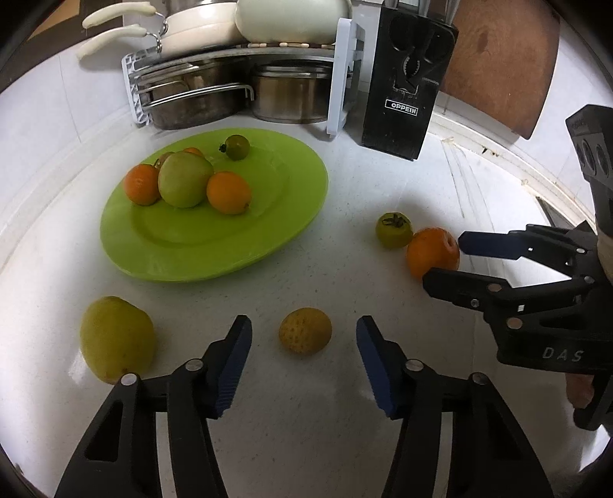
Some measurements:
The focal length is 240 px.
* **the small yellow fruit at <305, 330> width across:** 2.9 cm
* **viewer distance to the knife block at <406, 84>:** 20.5 cm
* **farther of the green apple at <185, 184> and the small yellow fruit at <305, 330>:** The green apple
